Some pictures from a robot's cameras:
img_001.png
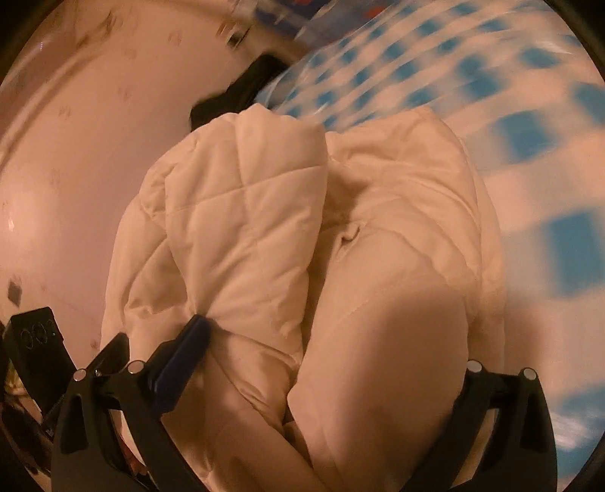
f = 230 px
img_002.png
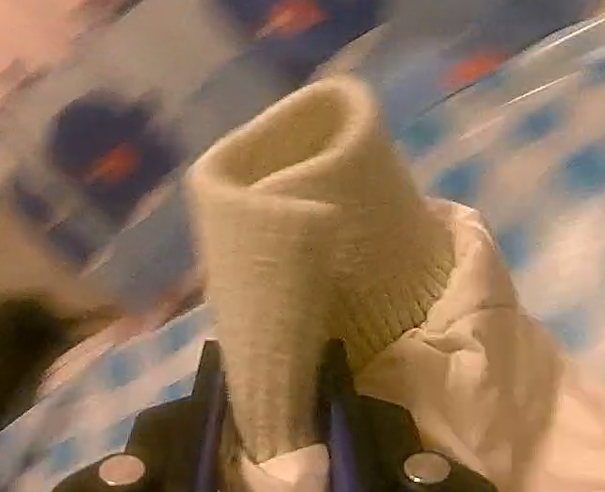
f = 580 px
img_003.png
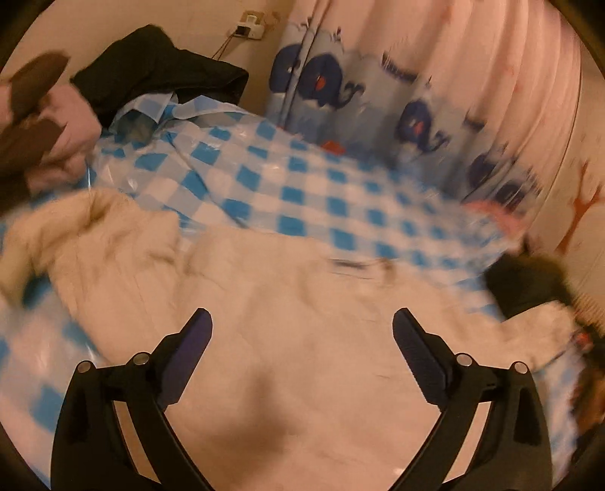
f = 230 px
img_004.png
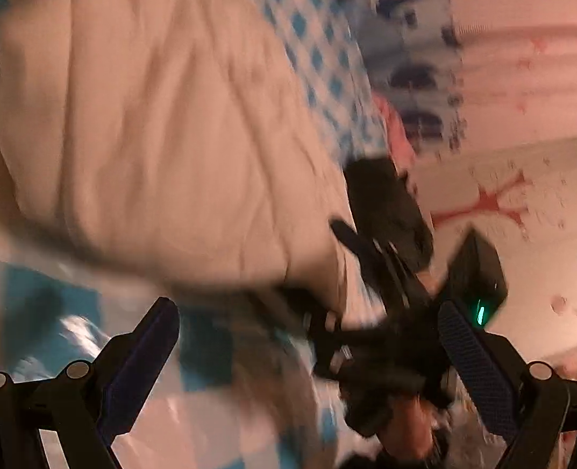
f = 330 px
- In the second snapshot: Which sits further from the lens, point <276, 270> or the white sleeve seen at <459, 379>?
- the white sleeve seen at <459, 379>
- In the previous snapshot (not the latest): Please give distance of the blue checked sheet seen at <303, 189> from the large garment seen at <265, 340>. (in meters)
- 0.403 meters
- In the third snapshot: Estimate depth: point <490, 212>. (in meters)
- 0.966 meters
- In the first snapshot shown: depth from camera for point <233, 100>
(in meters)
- 0.715 meters
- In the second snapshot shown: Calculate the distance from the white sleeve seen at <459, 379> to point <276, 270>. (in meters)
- 0.056 meters
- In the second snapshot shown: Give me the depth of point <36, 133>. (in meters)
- 0.889 meters
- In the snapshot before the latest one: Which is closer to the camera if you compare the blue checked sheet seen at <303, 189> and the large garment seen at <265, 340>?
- the large garment
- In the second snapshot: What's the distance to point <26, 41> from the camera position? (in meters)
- 0.820 meters
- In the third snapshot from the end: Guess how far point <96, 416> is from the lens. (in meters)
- 0.801 meters
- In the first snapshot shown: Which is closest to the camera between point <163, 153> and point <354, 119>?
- point <354, 119>
